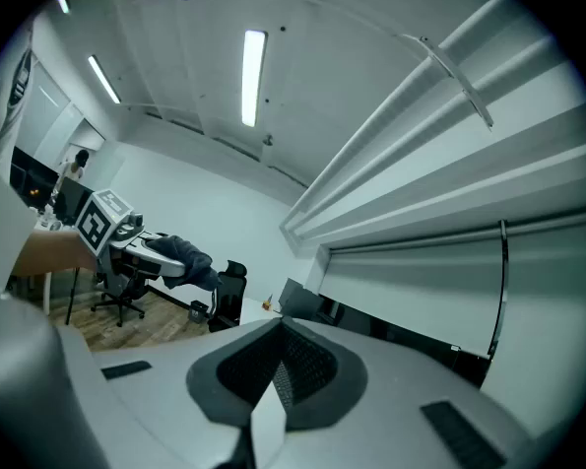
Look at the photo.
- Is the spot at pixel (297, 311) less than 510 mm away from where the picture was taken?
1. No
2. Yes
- 1
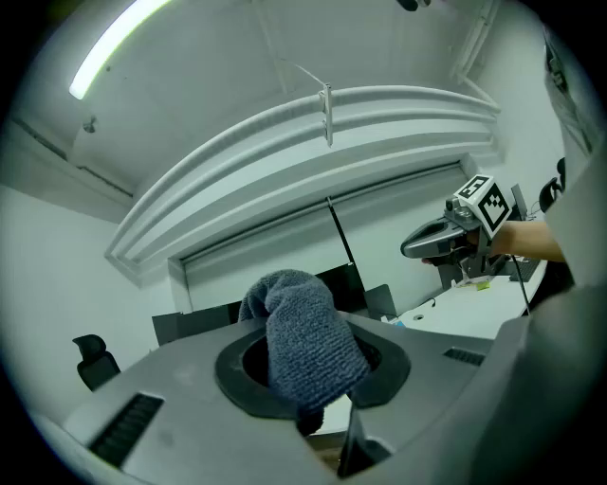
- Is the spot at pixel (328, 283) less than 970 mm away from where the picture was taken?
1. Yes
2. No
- 1
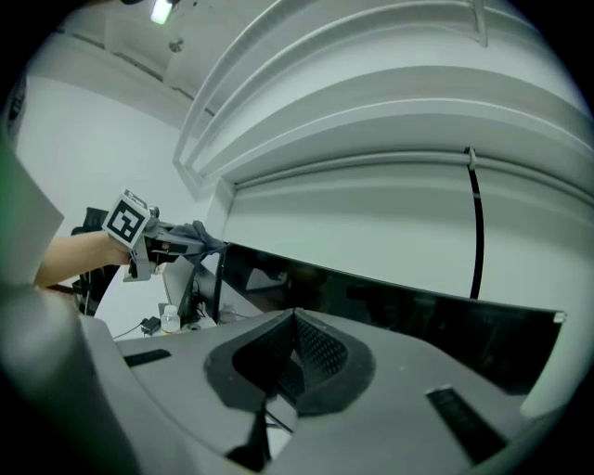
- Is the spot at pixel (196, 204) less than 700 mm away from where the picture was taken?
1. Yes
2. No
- 2
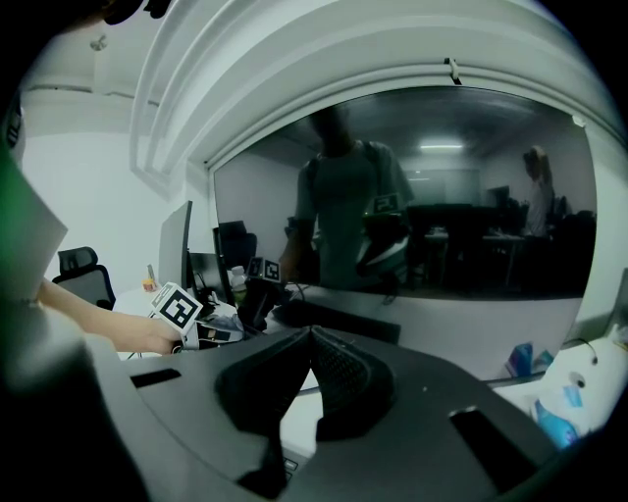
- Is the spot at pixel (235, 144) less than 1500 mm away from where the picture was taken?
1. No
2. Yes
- 2
